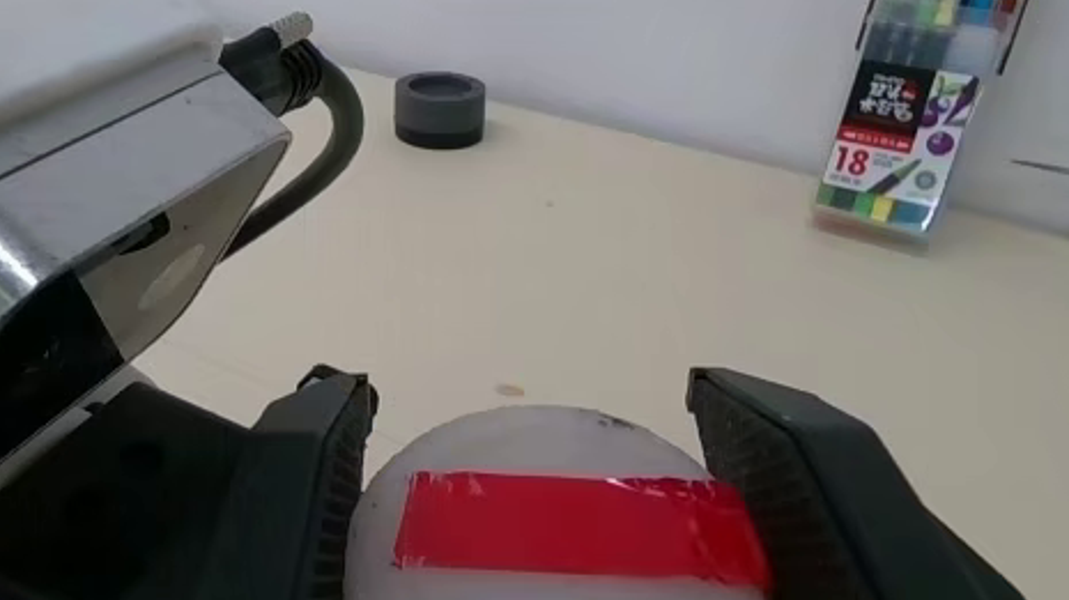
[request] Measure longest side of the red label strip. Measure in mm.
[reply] 30 mm.
